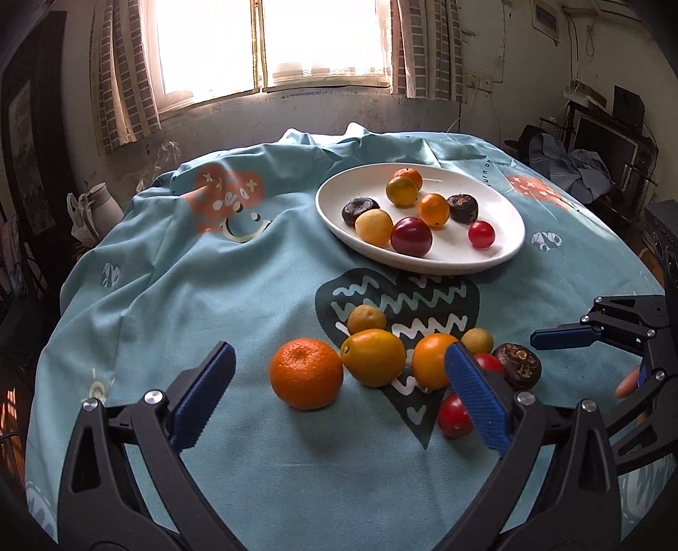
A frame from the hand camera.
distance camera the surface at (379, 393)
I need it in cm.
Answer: Somewhere near 15.9 centimetres.
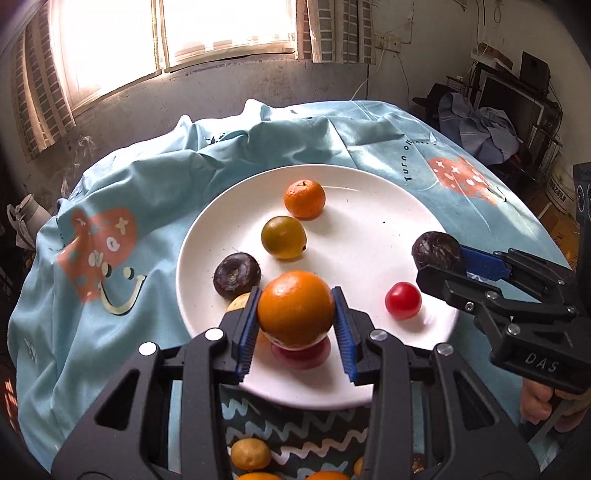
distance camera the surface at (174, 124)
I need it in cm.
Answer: Somewhere near 79.5 centimetres.
